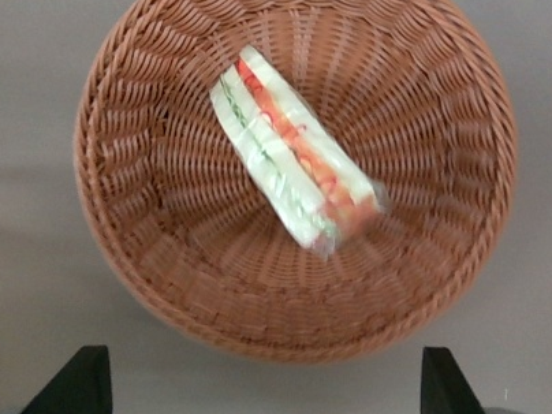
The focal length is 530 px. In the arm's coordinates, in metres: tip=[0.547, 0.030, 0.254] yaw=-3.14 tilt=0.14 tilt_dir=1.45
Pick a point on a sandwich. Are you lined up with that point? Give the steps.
Sandwich: pixel (295, 153)
Going straight down, the gripper lands at: (289, 211)
Offset right in the image: about 0.003 m
Offset up in the image: about 0.026 m
Image right, in the arm's axes = (cos(yaw), sin(yaw)) = (cos(-3.14), sin(-3.14)) = (-1.000, -0.002)
Image up, in the arm's axes = (-sin(yaw), cos(yaw)) = (0.002, -1.000)
Move = offset right * image right + offset up * image up = 0.003 * (-1.000, -0.002) + 0.026 * (0.002, -1.000) = (-0.003, -0.026) m
New position = tip + move = (0.547, 0.030) + (-0.003, -0.026) = (0.544, 0.004) m
Length of the move = sqrt((-0.003)^2 + (-0.026)^2) = 0.026 m
Lined up (within 0.02 m)? 0.026 >= 0.02, so no
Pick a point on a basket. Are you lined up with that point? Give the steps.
Basket: pixel (163, 299)
Going straight down, the gripper lands at: (289, 211)
Offset right in the image: about -0.097 m
Offset up in the image: about -0.096 m
Image right, in the arm's axes = (cos(yaw), sin(yaw)) = (cos(-3.14), sin(-3.14)) = (-1.000, -0.002)
Image up, in the arm's axes = (-sin(yaw), cos(yaw)) = (0.002, -1.000)
Move = offset right * image right + offset up * image up = -0.097 * (-1.000, -0.002) + (-0.096) * (0.002, -1.000) = (0.097, 0.096) m
New position = tip + move = (0.547, 0.030) + (0.097, 0.096) = (0.644, 0.126) m
Length of the move = sqrt(0.097^2 + 0.096^2) = 0.136 m
Lined up (within 0.02 m)? 0.136 >= 0.02, so no
